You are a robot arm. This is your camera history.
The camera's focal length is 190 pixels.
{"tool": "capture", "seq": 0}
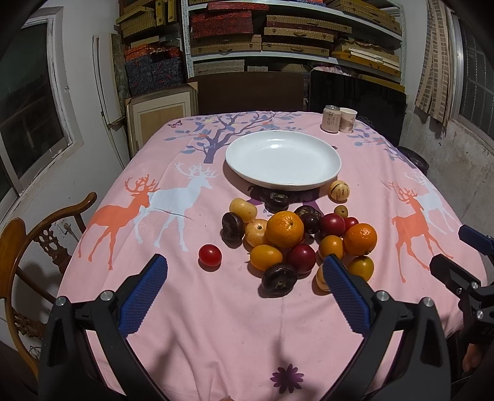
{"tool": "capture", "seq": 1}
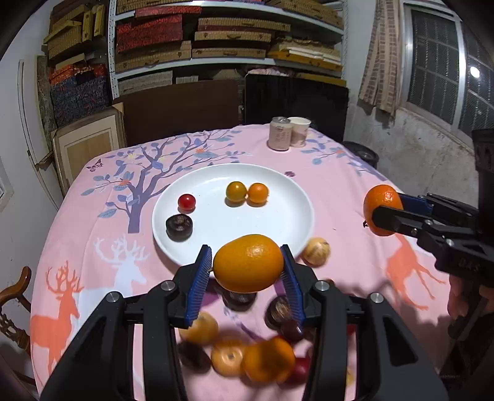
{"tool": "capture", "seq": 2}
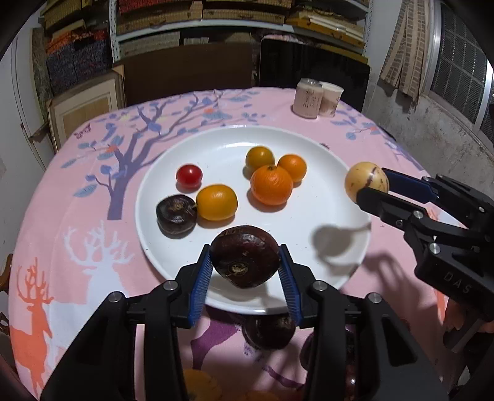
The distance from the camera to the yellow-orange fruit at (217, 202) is 174 millimetres.
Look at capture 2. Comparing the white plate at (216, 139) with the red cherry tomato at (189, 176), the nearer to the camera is the red cherry tomato.
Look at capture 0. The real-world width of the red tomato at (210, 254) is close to 30 millimetres.
